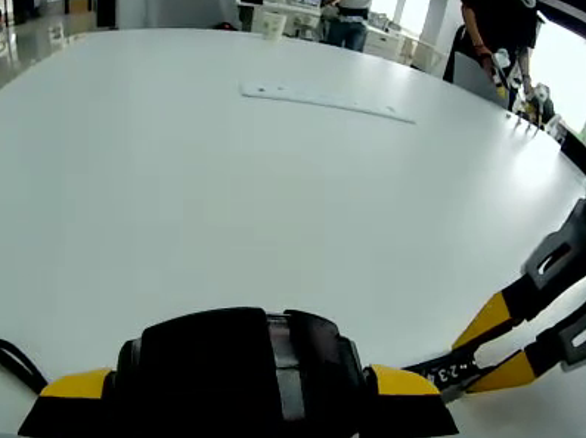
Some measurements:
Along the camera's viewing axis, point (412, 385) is 9 cm out.
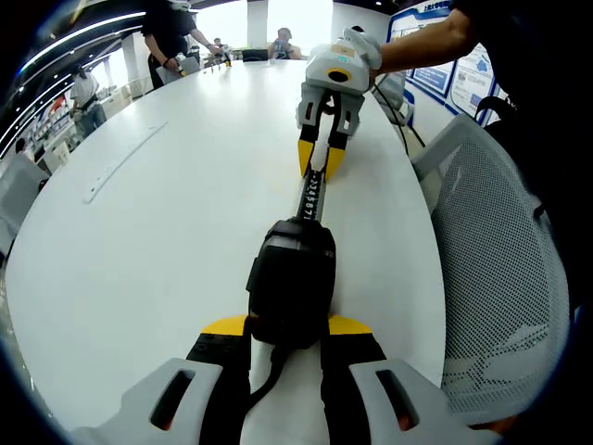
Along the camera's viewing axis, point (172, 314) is 15 cm out.
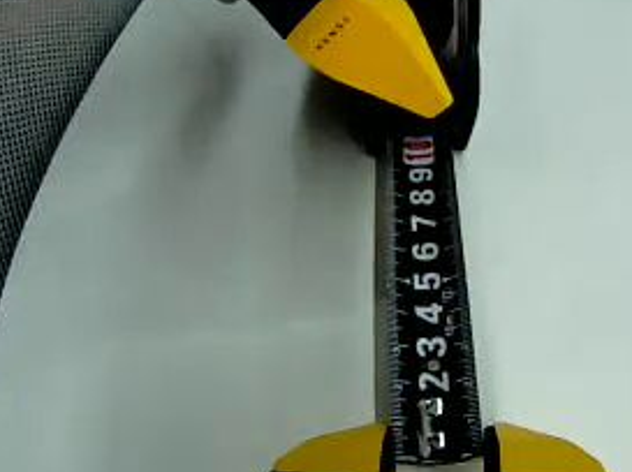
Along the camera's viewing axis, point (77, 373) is 17 cm out.
